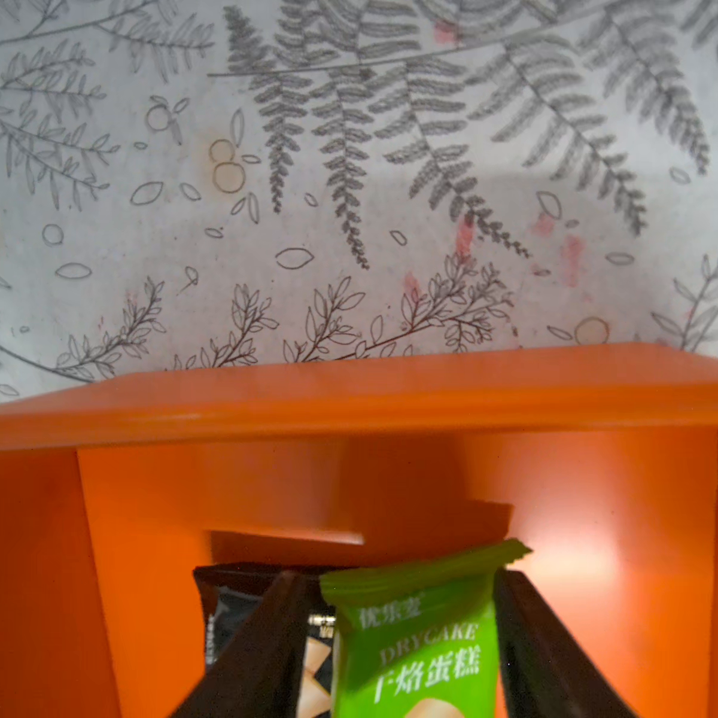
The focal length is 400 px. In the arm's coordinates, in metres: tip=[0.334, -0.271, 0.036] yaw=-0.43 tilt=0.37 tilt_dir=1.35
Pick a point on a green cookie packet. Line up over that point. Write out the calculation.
Green cookie packet: at (418, 647)
Going straight down, the gripper lands at: (394, 581)
Gap right in the picture ≈ 0.006 m
Gap up in the picture ≈ -0.014 m
Picture right, in the arm's axes = (cos(yaw), sin(yaw)) = (cos(-0.43), sin(-0.43)) = (0.909, -0.417)
Picture up, in the arm's axes = (-sin(yaw), cos(yaw)) = (0.417, 0.909)
Move = gap right * picture right + gap up * picture up = 0.006 * (0.909, -0.417) + (-0.014) * (0.417, 0.909) = (0.000, -0.015) m
New position = tip + move = (0.334, -0.271) + (0.000, -0.015) = (0.334, -0.286) m
Length of the move = sqrt(0.000^2 + (-0.015)^2) = 0.015 m
Lined up already (within 0.02 m)? 0.015 < 0.02, so yes
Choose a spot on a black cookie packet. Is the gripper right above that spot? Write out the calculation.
Black cookie packet: at (221, 614)
Going straight down, the gripper lands at: (394, 581)
Gap right in the picture ≈ -0.048 m
Gap up in the picture ≈ -0.017 m
Picture right, in the arm's axes = (cos(yaw), sin(yaw)) = (cos(-0.43), sin(-0.43)) = (0.909, -0.417)
Picture up, in the arm's axes = (-sin(yaw), cos(yaw)) = (0.417, 0.909)
Move = gap right * picture right + gap up * picture up = -0.048 * (0.909, -0.417) + (-0.017) * (0.417, 0.909) = (-0.051, 0.005) m
New position = tip + move = (0.334, -0.271) + (-0.051, 0.005) = (0.283, -0.266) m
Length of the move = sqrt((-0.051)^2 + 0.005^2) = 0.051 m
Lined up (within 0.02 m)? 0.051 >= 0.02, so no
